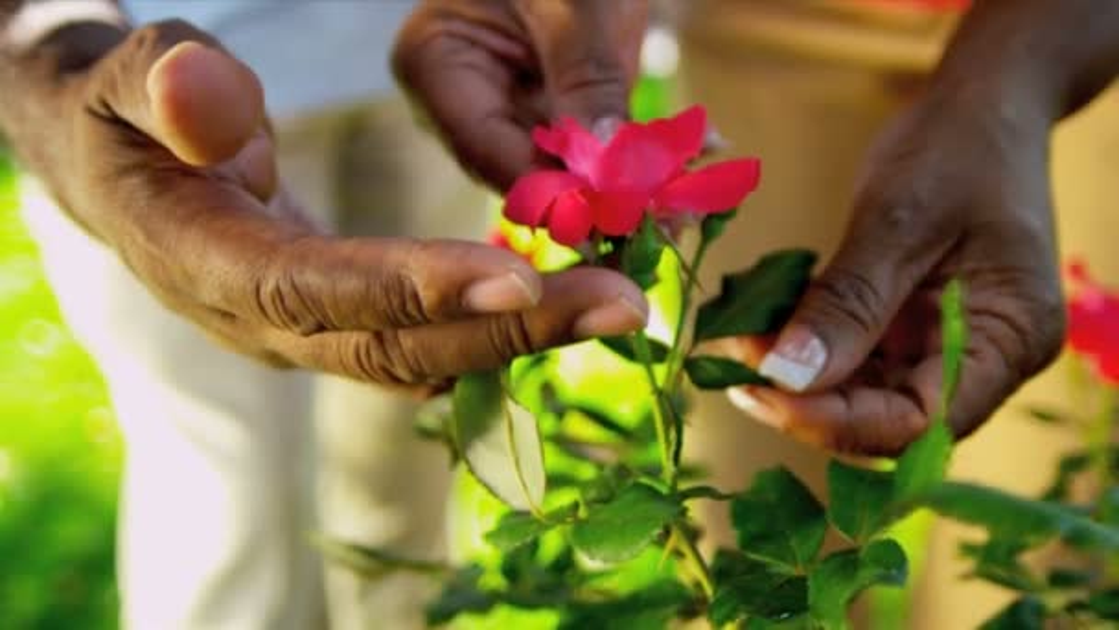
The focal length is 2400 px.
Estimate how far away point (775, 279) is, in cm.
65.2
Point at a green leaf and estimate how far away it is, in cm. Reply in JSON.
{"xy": [937, 433], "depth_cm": 52.7}
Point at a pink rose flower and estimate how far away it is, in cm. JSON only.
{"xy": [626, 179], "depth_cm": 57.7}
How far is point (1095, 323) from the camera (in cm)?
76.1
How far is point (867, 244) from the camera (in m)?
0.677
